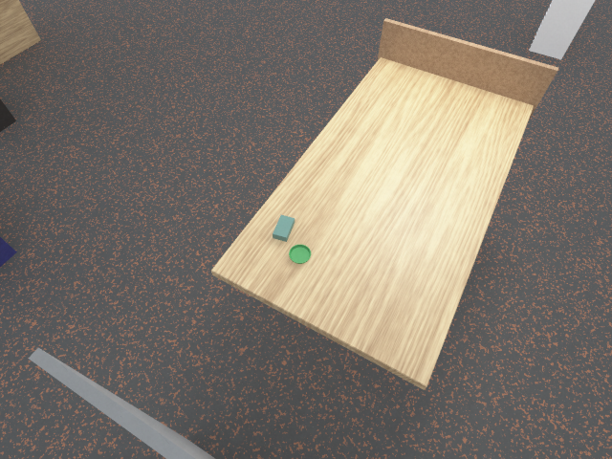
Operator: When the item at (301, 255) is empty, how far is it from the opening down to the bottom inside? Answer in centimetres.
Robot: 0.8
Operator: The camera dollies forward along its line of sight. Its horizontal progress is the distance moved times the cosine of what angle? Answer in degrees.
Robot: 55
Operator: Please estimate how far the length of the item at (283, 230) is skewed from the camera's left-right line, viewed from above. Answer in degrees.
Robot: 72
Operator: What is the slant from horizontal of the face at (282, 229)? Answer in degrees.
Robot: 1
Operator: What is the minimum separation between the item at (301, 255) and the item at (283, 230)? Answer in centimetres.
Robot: 2.7
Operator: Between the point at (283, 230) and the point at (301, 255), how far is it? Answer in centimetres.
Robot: 8.6
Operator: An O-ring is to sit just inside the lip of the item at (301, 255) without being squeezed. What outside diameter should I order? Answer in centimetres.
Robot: 5.6
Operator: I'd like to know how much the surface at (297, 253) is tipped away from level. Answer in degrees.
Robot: 2
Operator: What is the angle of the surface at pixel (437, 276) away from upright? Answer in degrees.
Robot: 90
